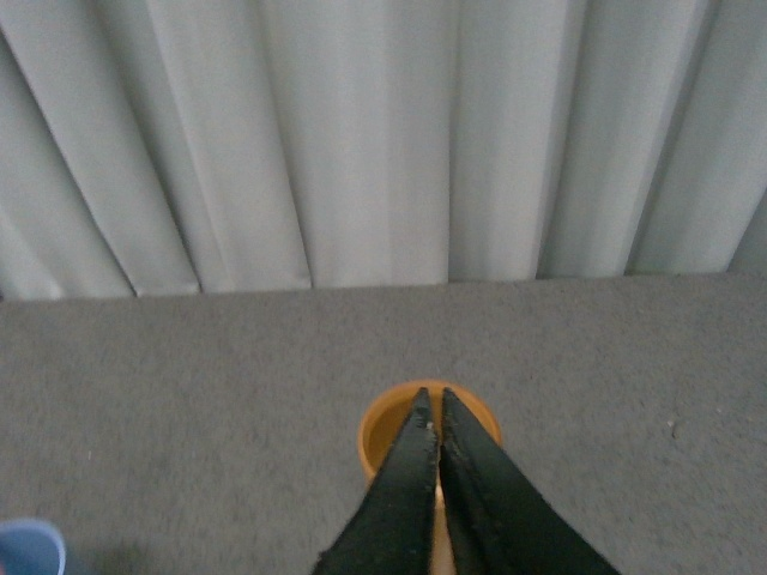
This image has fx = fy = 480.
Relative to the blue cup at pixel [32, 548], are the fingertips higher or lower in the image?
Higher
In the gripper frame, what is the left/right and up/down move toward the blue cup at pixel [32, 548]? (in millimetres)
Left by 205 mm; down by 187 mm
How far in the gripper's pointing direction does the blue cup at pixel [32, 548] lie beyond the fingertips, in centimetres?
Roughly 8.2 cm
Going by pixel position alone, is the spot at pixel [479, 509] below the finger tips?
Yes
